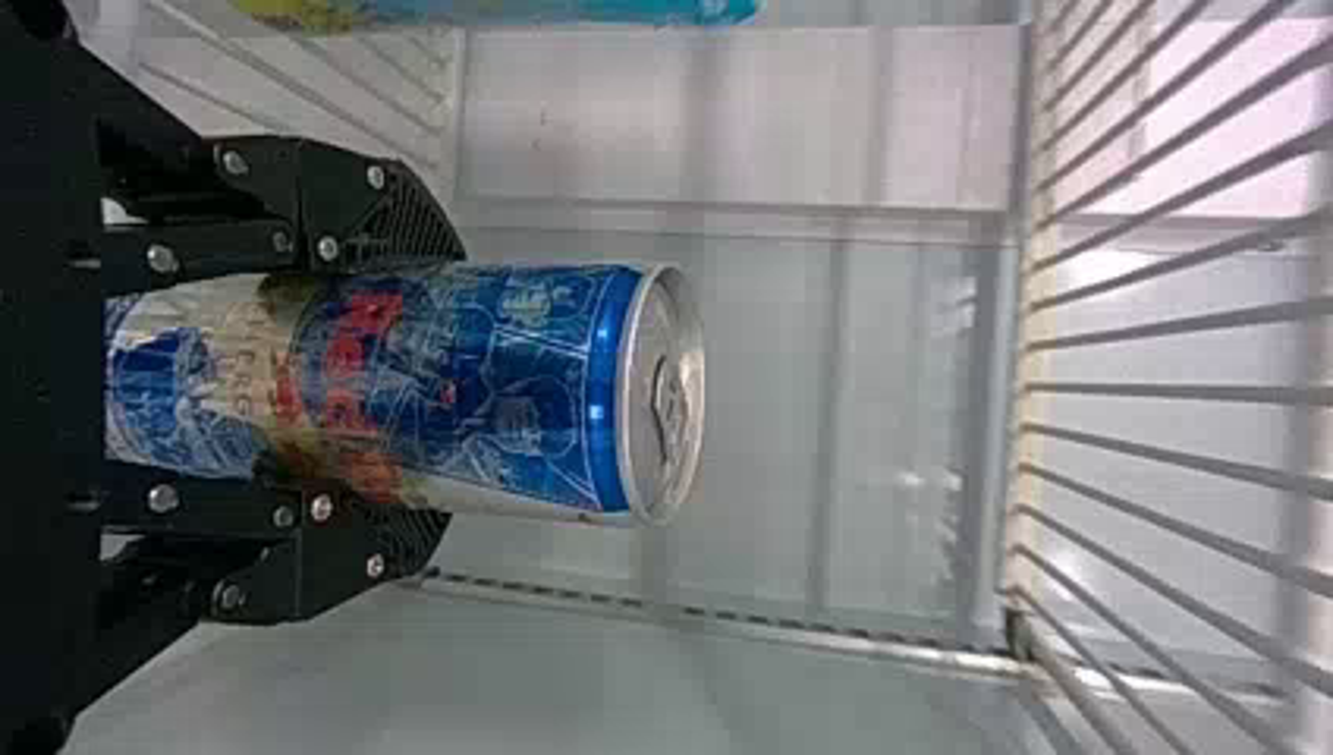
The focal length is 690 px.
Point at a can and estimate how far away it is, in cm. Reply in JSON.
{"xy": [460, 385], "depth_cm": 12.8}
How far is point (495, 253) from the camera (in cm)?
35.0
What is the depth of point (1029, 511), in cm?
27.7
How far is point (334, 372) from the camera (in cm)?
13.3
